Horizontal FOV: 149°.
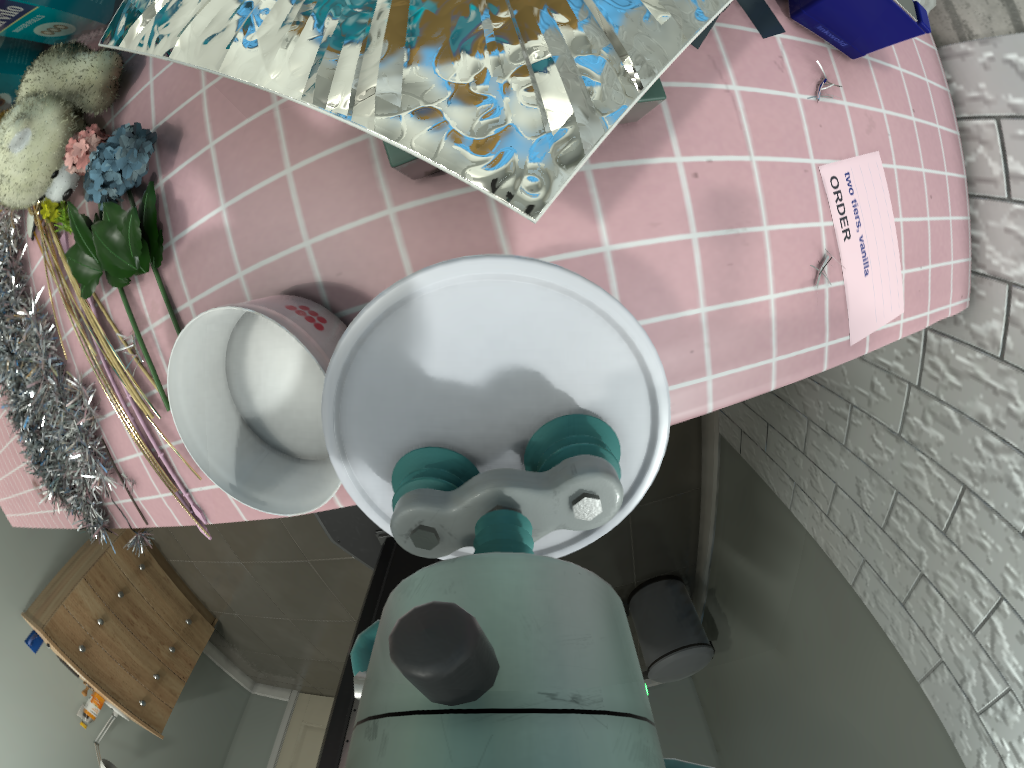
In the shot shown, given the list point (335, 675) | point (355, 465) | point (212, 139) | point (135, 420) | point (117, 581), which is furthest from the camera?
point (335, 675)

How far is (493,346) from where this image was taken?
0.12 metres

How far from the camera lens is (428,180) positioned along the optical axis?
0.17 m

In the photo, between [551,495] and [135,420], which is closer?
[551,495]

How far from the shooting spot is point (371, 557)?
0.92 m

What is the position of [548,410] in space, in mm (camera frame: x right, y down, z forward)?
(12, 8, 123)

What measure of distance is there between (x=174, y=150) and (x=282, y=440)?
8.18 inches

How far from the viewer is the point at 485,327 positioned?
0.11 m

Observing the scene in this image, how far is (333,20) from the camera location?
85 millimetres

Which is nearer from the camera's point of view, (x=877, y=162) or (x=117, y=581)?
(x=877, y=162)

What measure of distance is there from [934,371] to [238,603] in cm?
248.6

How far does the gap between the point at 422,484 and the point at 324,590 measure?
165.6 centimetres

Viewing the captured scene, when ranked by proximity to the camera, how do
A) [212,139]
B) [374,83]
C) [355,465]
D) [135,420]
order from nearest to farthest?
[374,83], [355,465], [212,139], [135,420]

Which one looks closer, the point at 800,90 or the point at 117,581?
the point at 800,90

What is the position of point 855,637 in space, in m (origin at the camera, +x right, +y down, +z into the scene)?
(0.613, 0.452, 0.395)

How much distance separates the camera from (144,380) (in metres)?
0.20

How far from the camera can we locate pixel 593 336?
0.376 feet

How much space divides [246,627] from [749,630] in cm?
236.5

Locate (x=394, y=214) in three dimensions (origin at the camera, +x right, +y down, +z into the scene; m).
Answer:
(-0.059, -0.085, 0.177)

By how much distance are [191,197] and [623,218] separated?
0.834 feet

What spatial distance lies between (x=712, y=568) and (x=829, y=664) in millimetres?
723

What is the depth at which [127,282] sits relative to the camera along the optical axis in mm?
165

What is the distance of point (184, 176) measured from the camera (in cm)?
15.7
